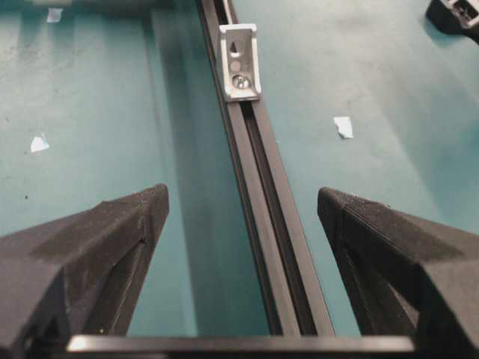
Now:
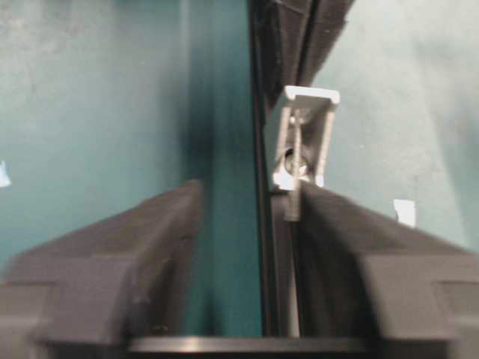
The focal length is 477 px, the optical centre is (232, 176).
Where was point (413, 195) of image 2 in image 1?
[348, 113]
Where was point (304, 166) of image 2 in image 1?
[246, 81]
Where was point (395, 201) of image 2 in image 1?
[334, 118]
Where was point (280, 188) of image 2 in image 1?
[231, 96]
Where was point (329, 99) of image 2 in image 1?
[251, 29]
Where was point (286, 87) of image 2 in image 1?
[220, 26]
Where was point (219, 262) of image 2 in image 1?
[206, 171]
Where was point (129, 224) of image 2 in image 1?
on the gripper
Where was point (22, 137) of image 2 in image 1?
[53, 118]
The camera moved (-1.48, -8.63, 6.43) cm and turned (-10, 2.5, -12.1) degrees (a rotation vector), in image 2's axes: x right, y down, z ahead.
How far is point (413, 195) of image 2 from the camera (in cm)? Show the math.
In image 1: (348, 113)
Lens distortion: small
Without the rotation = (348, 113) rotated by (10, -2.5, 12.1) degrees = (350, 52)
Parallax in y = 52 - 195 = -143 px
Pixels from centre = 52 - 176 = -124 px
Depth = (focal length * move down - pixels from centre * move ahead) / parallax = (477 * (-8.63) - (-124) * 6.43) / (-143) = (-4116.51 - (-797.32)) / (-143) = -3319.19 / (-143) = 23.2 cm
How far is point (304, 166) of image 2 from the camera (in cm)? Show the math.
In image 1: (246, 81)
Lens distortion: small
Without the rotation = (246, 81) rotated by (10, -2.5, 12.1) degrees = (255, -6)
Parallax in y = -6 - 166 = -172 px
Pixels from centre = -6 - 176 = -182 px
Depth = (focal length * move down - pixels from centre * move ahead) / parallax = (477 * (-8.63) - (-182) * 6.43) / (-172) = (-4116.51 - (-1170.26)) / (-172) = -2946.25 / (-172) = 17.1 cm
